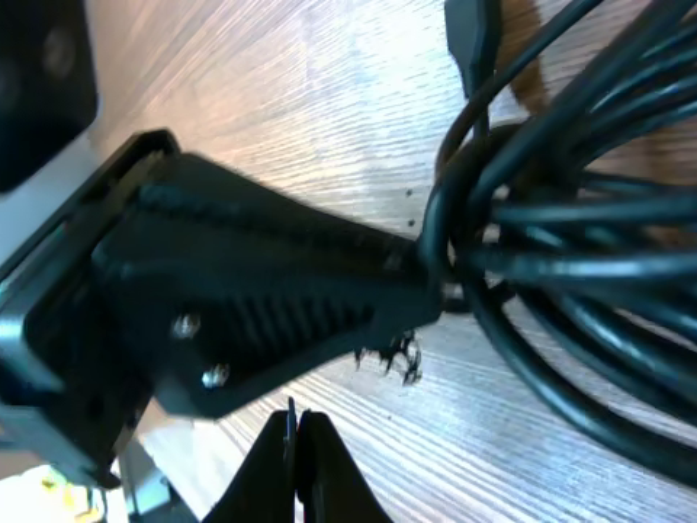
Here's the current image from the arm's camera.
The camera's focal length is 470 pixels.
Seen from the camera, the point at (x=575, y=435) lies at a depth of 18.2 centimeters.
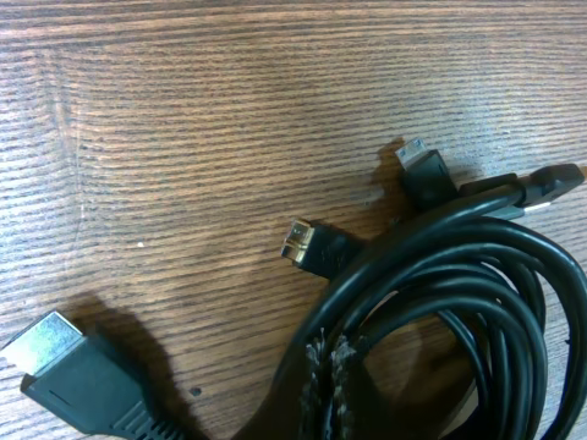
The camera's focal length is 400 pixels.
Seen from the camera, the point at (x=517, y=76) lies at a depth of 14.0 centimeters.
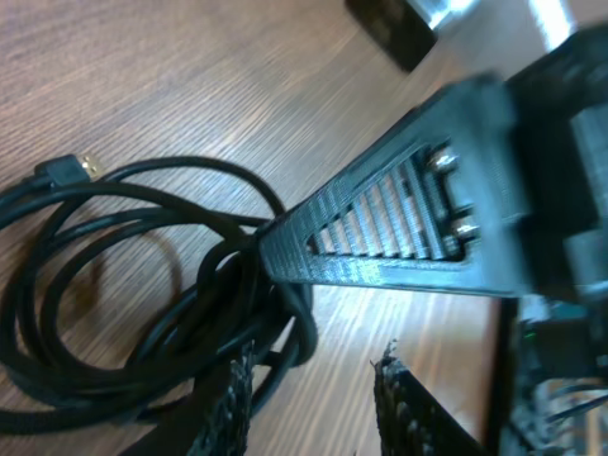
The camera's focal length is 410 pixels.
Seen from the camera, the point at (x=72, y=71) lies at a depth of 21.6 centimeters.
